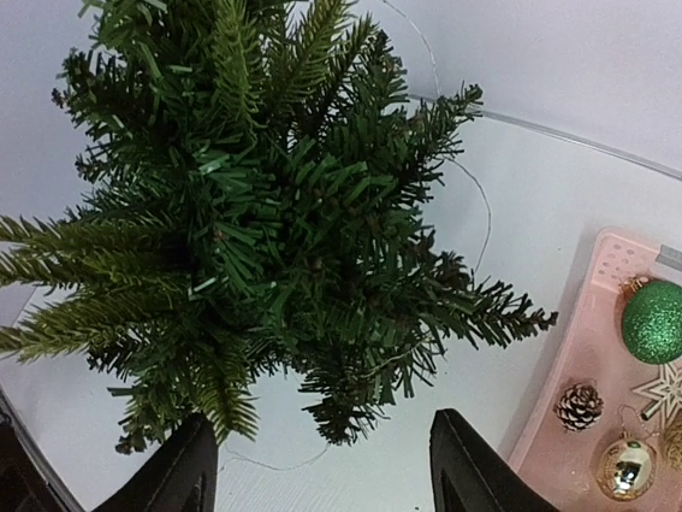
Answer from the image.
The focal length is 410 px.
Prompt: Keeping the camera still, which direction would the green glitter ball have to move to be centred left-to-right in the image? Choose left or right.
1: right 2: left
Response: 2

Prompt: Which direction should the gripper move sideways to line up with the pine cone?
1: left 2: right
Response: 2

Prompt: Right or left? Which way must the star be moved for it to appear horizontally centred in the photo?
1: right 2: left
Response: 2

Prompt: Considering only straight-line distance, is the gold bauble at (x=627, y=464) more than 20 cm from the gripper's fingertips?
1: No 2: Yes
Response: 2

